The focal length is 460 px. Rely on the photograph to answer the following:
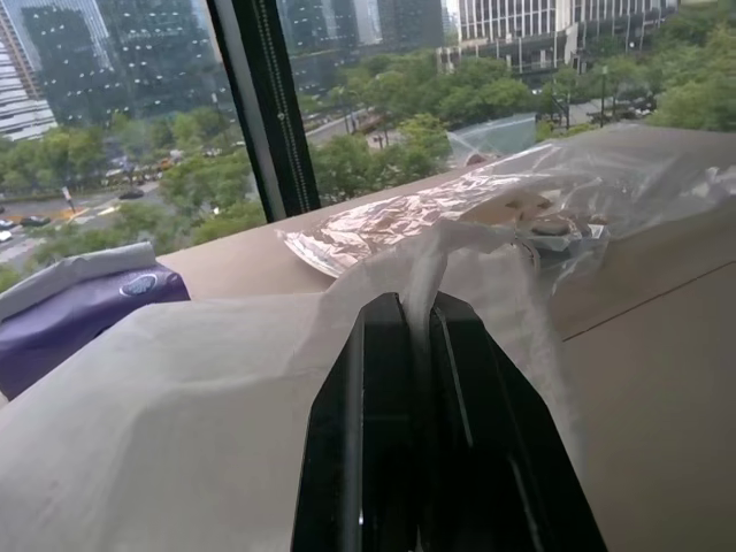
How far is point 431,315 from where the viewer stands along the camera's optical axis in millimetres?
83

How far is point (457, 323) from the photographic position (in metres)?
0.077

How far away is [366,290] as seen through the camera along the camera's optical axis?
0.402 feet

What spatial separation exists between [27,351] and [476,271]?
269mm

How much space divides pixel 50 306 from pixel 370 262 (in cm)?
26.5

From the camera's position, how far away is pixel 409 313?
85 mm

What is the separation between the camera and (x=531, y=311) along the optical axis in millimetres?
120

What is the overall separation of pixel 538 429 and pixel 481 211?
35.4 cm

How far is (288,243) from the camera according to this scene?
50.5 cm

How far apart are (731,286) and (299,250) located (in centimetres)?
36.1

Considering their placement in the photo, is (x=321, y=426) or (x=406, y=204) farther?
(x=406, y=204)

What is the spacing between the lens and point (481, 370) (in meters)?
0.067

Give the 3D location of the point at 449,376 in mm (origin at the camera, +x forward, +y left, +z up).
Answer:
(67, -12, -15)

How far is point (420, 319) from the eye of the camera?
0.273 ft

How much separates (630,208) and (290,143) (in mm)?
850

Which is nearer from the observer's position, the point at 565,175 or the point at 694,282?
the point at 694,282

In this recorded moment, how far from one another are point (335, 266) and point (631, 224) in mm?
259

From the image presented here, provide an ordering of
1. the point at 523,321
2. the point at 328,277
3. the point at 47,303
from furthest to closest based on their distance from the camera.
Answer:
1. the point at 328,277
2. the point at 47,303
3. the point at 523,321

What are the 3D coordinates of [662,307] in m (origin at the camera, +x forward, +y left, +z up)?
(0.289, -0.191, -0.019)

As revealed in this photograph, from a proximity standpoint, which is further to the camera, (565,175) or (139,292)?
(565,175)

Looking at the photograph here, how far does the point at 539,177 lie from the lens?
1.550 feet

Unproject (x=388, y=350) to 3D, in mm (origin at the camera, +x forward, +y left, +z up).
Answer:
(71, -3, -11)

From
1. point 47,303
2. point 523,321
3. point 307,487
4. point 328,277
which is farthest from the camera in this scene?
point 328,277
